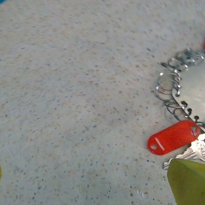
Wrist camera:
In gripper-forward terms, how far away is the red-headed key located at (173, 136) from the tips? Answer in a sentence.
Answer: Measured along the approach axis, the fingertips are short of the red-headed key located at (173, 136) by 62 mm.
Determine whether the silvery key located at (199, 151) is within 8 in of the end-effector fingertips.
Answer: yes
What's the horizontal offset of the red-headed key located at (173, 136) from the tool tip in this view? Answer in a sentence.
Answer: I need to move sideways to line up with the red-headed key located at (173, 136), and the move is 85 mm to the right.
